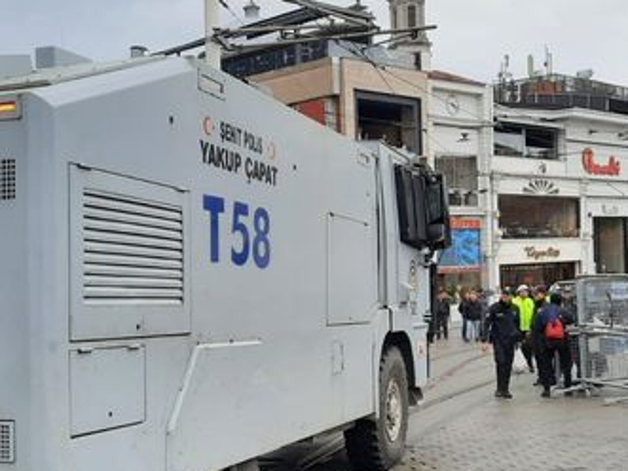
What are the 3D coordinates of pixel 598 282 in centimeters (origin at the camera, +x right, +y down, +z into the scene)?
(432, 71, 1523)

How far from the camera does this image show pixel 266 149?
21.2 feet

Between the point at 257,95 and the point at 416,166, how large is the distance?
374 cm

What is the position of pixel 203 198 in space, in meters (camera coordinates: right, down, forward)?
(-0.61, -0.20, 5.58)

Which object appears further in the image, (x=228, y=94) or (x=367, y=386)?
(x=367, y=386)

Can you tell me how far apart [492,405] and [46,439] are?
10809 millimetres

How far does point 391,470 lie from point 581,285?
276 inches

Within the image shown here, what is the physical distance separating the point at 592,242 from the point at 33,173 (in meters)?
53.0

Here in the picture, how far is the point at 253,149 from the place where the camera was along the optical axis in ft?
20.5

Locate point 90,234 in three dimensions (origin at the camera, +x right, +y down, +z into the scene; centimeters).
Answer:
(-102, 0, 459)

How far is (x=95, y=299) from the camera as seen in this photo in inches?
181

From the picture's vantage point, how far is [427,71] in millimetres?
46718

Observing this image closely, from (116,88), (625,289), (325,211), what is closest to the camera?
(116,88)

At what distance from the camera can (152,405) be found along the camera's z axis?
495 cm

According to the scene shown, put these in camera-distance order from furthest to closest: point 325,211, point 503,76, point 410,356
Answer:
point 503,76
point 410,356
point 325,211

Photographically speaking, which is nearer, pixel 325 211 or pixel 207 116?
pixel 207 116

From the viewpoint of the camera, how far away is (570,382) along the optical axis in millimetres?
15408

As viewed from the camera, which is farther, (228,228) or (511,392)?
(511,392)

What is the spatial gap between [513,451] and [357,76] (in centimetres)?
3375

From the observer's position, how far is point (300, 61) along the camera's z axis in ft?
146

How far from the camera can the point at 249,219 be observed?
615 centimetres

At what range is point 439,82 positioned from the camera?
46.3 metres

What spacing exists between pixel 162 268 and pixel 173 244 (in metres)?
0.17
